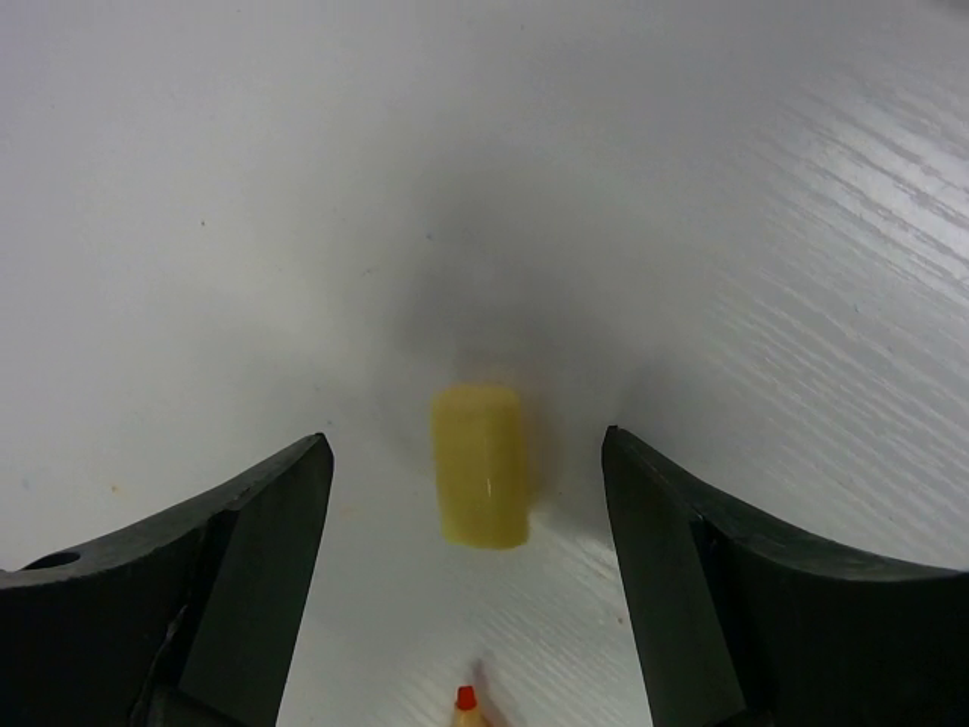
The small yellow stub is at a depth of 0.16 metres.
